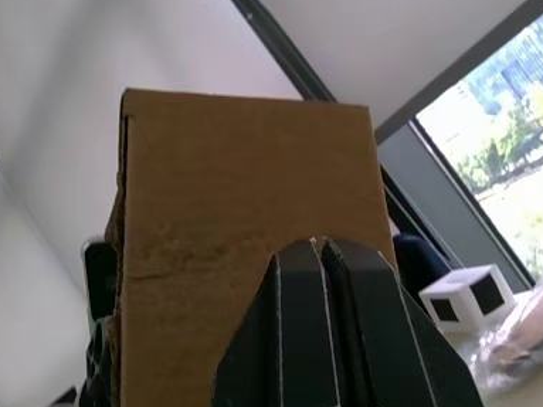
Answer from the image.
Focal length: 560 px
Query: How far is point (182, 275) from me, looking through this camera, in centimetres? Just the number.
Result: 11.4
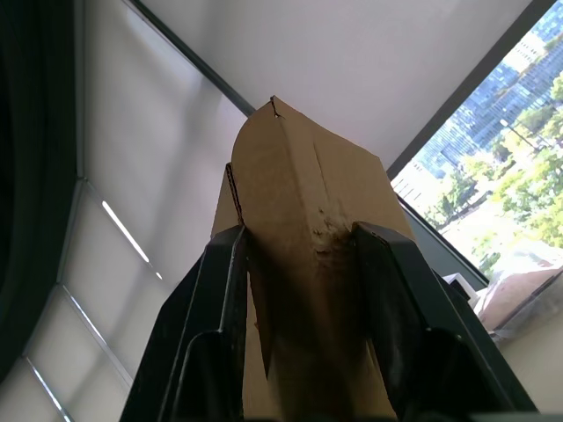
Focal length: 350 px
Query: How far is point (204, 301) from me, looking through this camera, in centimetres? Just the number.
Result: 6.5
